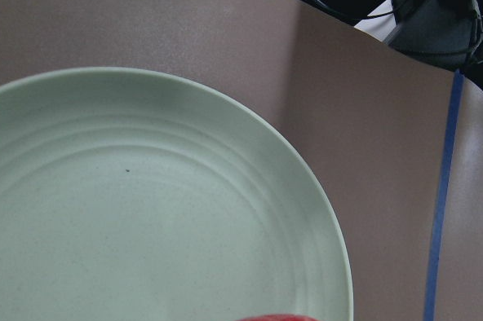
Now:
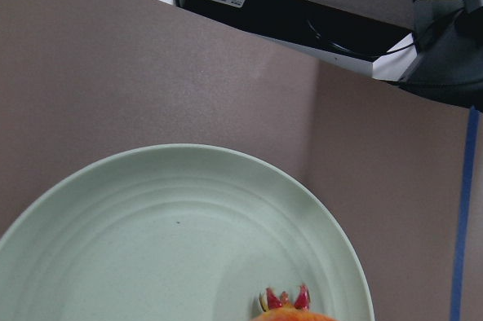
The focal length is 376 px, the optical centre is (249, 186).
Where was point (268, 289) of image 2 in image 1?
moved
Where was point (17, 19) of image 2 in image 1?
out of view
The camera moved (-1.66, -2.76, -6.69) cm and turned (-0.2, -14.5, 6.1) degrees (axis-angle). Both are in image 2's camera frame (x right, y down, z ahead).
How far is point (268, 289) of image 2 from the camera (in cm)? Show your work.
In image 1: it moved, so can't triangulate
Estimated depth ≈ 26.4 cm
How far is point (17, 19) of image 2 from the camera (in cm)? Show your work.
In image 1: out of view, so can't triangulate
Estimated depth ≈ 27.6 cm
